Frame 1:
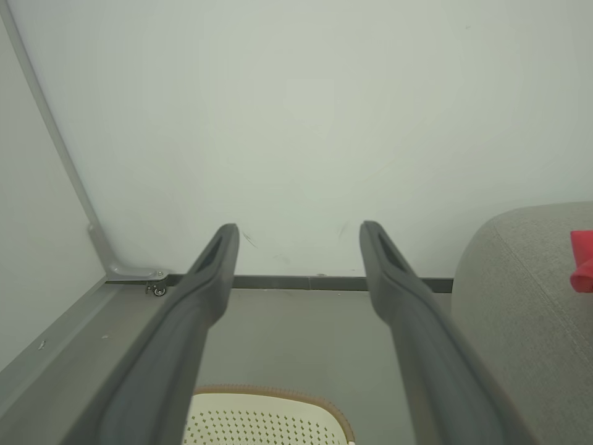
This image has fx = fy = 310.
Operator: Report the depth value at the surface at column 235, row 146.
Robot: approx. 768 mm
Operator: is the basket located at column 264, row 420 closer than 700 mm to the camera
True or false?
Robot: true
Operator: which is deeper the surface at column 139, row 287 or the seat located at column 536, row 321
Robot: the surface at column 139, row 287
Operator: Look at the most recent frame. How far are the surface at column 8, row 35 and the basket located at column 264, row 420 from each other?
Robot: approx. 1094 mm
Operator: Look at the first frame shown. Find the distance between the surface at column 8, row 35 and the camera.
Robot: approx. 744 mm
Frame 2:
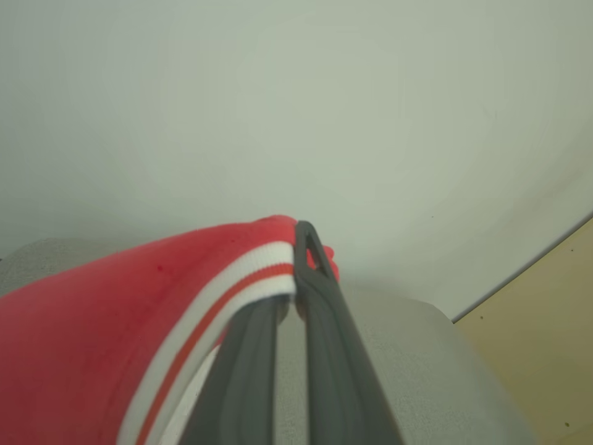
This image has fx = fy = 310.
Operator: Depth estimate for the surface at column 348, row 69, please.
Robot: approx. 558 mm
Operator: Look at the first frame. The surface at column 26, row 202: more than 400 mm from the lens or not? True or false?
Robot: true
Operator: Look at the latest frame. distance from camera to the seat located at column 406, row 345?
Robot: approx. 669 mm
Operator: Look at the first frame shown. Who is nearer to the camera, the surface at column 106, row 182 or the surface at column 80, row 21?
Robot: the surface at column 80, row 21
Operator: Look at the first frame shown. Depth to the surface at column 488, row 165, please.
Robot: approx. 672 mm
